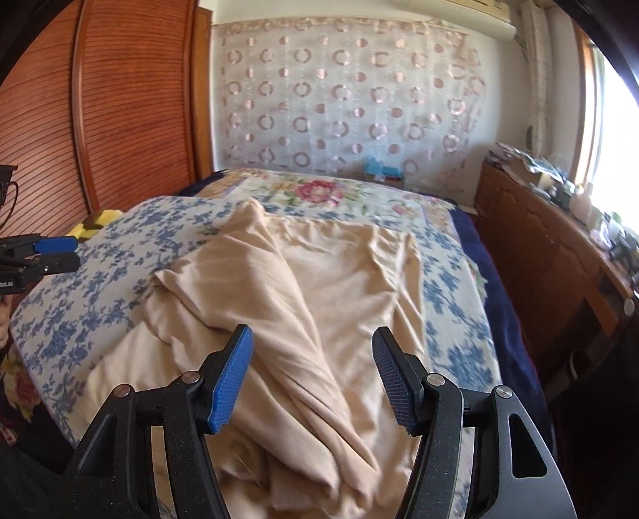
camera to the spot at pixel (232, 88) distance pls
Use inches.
68.5 inches
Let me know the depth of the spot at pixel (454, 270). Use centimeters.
31.1 centimeters
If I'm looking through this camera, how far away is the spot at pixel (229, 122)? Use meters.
1.942 meters
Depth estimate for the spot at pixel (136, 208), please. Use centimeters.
45.5 centimeters
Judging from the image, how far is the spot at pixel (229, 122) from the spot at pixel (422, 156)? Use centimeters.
172.3 centimeters
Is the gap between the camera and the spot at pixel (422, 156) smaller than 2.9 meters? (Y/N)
Y
